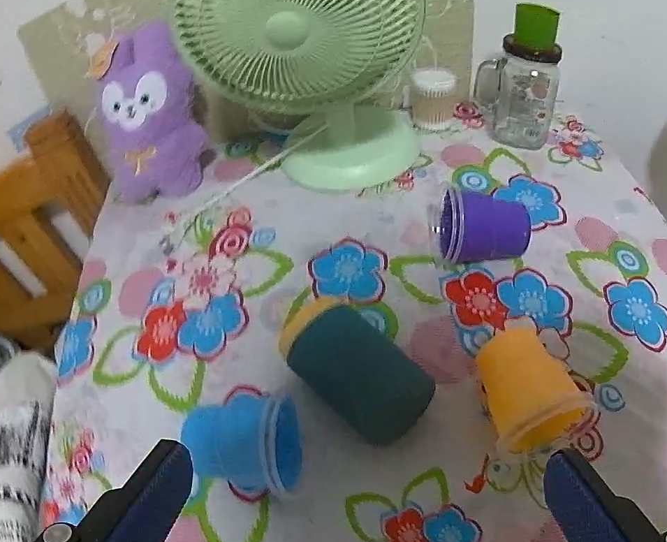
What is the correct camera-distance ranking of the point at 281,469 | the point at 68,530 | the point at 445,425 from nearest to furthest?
the point at 68,530
the point at 281,469
the point at 445,425

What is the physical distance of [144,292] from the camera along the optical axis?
43.4cm

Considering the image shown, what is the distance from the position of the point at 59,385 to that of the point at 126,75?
0.362m

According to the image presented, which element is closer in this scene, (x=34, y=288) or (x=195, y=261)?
(x=195, y=261)

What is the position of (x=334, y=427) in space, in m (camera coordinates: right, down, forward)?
(0.000, 0.119, 0.314)

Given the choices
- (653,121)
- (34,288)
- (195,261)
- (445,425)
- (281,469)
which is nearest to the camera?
(281,469)

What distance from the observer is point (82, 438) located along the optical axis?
0.331m

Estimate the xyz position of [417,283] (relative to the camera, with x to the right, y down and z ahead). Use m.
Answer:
(0.077, 0.011, 0.390)

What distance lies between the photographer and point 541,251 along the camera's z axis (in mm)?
396

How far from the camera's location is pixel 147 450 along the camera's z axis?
31.9 centimetres

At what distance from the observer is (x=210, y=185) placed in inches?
21.04

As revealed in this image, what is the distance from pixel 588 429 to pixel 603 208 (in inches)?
10.82

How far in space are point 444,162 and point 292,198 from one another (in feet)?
0.619

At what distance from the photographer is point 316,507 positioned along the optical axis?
10.86 inches

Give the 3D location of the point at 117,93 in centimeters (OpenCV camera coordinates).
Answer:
(-26.3, -22.1, 44.5)

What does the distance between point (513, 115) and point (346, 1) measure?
28.8 cm

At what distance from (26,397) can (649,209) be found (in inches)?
35.38

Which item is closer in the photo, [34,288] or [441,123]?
[441,123]

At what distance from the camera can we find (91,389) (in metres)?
0.365

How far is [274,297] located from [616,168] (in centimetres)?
46.5

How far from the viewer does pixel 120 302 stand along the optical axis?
0.430 meters

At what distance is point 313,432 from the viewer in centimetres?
31.4

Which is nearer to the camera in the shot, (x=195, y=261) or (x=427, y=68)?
(x=195, y=261)
